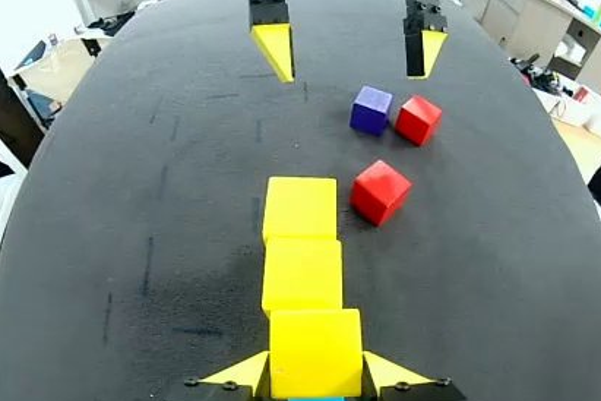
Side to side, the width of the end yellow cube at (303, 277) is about 30 mm.
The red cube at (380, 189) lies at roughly 208 mm from the camera.
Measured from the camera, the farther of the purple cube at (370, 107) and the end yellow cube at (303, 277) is the purple cube.
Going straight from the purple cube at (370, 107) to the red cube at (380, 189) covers 86 mm.
